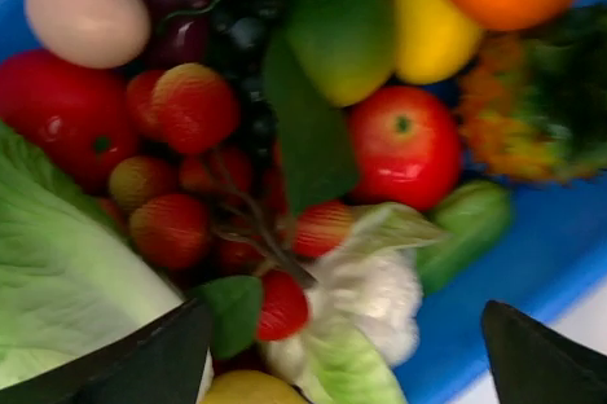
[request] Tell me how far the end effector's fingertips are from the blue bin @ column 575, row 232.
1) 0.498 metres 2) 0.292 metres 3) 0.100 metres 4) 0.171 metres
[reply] 4)
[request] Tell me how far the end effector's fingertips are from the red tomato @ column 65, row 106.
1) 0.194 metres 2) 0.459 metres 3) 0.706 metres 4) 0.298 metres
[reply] 1)
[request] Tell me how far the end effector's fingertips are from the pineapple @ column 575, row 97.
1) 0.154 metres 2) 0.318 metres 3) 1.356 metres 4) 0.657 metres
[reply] 1)
